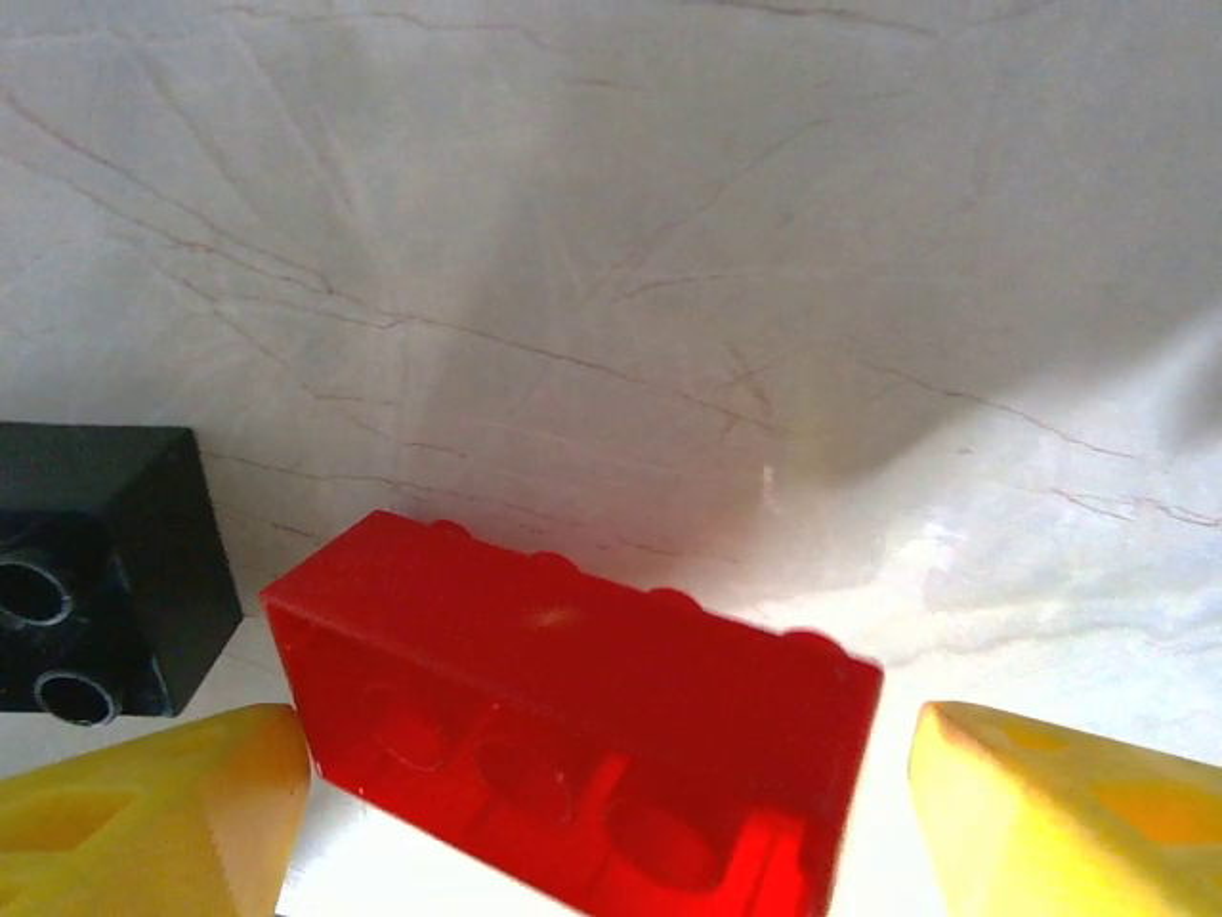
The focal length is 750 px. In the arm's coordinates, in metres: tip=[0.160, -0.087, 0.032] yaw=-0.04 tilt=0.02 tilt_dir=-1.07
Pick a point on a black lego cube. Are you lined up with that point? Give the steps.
Black lego cube: at (121, 610)
Spot straight below the gripper: (606, 744)
Gap right in the image ≈ -0.055 m
Gap up in the image ≈ 0.021 m
Image right, in the arm's axes = (cos(yaw), sin(yaw)) = (cos(-0.04), sin(-0.04)) = (0.999, -0.040)
Image up, in the arm's axes = (-sin(yaw), cos(yaw)) = (0.040, 0.999)
Move = gap right × image right + gap up × image up = -0.055 × (0.999, -0.040) + 0.021 × (0.040, 0.999) = (-0.054, 0.023) m
New position = tip + move = (0.160, -0.087) + (-0.054, 0.023) = (0.106, -0.064) m
Length of the move = √((-0.054)² + 0.023²) = 0.059 m
Lined up (within 0.02 m)? 0.059 ≥ 0.02, so no
